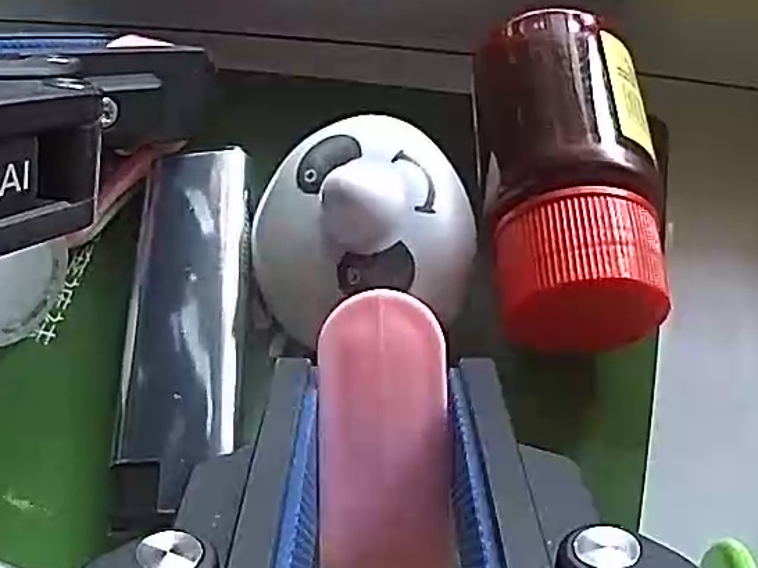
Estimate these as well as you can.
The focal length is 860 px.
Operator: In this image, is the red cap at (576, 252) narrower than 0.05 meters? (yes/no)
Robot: yes
